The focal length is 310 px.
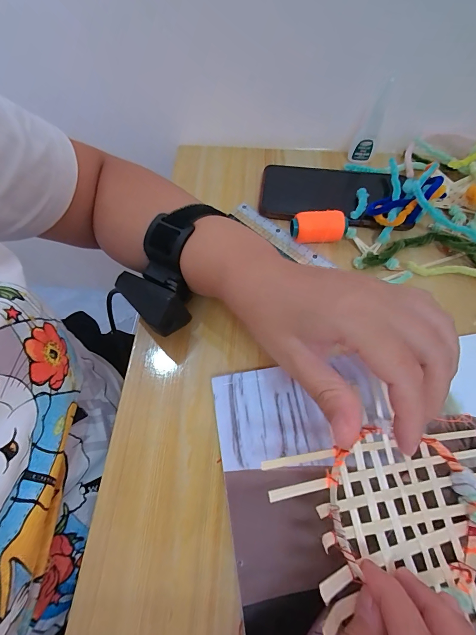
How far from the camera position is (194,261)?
8.88 inches

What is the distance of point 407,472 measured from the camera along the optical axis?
0.204 metres

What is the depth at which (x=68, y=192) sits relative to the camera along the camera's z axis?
0.252 metres

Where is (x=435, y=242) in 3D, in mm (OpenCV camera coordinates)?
(202, -77, 314)

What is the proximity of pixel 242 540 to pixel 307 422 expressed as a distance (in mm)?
89

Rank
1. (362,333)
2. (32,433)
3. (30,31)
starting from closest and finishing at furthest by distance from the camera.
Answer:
1. (362,333)
2. (32,433)
3. (30,31)

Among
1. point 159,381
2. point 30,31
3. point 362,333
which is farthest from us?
point 30,31

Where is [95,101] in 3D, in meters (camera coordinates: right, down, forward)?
(-0.203, -0.307, 0.436)

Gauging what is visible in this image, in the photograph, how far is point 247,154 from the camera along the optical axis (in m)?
0.385

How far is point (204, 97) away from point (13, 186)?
0.243 metres

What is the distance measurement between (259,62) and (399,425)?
28.6 cm

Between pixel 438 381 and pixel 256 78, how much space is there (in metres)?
0.289

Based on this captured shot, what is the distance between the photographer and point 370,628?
14.9 centimetres

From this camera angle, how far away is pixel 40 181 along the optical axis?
23.2cm

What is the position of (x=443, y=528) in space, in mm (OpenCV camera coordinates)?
(130, 134, 194)

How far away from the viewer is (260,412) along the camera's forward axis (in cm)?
23.7

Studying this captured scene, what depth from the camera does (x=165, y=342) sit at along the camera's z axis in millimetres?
272

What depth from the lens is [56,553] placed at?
224mm

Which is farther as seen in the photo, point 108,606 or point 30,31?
point 30,31

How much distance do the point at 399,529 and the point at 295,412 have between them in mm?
93

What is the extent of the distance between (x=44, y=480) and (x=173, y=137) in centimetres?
44.6

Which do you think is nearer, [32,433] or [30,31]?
[32,433]

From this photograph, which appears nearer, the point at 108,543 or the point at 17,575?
the point at 17,575
